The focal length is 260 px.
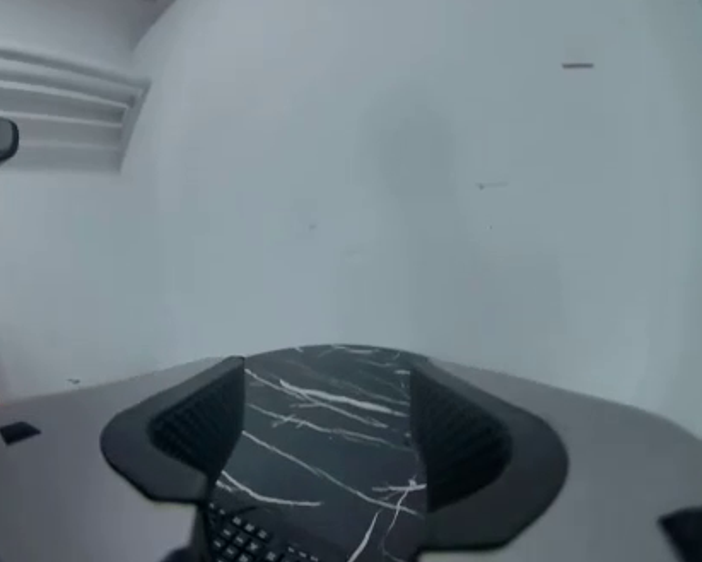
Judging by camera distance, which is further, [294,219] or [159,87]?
[159,87]

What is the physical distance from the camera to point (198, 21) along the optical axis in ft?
2.278

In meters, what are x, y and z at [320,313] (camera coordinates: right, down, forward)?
(-0.094, 0.102, 0.805)

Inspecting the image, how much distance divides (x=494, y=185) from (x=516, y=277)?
22.0cm

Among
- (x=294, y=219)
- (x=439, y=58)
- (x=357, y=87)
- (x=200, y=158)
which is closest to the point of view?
(x=439, y=58)

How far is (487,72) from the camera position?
46.2 centimetres

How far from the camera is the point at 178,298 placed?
114.6cm

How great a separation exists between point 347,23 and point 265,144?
46.2cm

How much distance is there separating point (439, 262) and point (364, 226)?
0.709 ft

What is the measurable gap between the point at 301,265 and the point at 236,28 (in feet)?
3.184

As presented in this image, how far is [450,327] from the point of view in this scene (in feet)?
2.165

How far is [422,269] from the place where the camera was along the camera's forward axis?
2.149ft

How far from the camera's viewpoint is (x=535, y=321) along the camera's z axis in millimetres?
574

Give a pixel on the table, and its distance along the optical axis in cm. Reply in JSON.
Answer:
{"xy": [325, 417], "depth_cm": 48.7}

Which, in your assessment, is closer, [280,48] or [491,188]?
[491,188]

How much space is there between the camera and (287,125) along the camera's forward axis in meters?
0.694

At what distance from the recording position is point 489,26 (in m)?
0.415

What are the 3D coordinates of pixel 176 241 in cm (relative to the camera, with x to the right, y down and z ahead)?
(-82.2, -16.3, 105.6)
